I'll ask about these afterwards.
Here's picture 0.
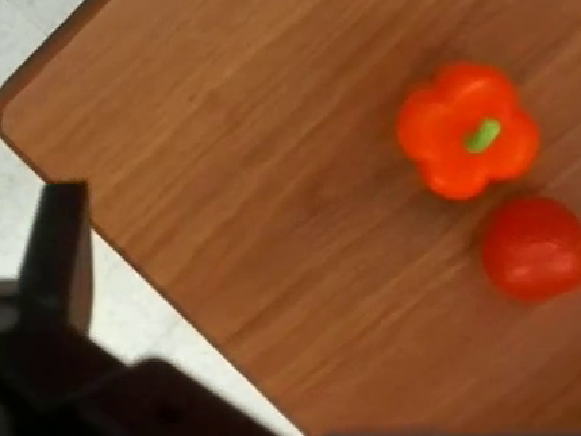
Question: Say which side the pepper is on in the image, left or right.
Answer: Right.

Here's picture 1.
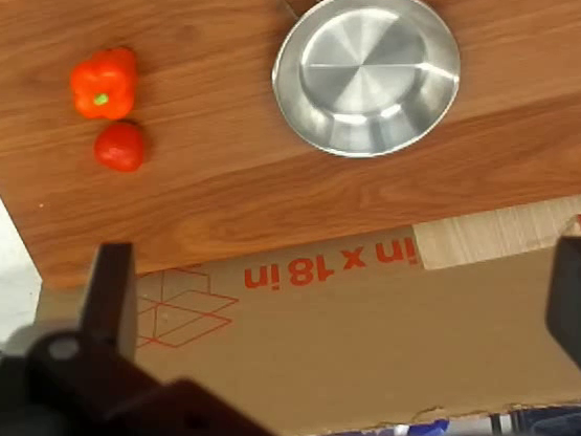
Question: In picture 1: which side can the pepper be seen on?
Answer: Left.

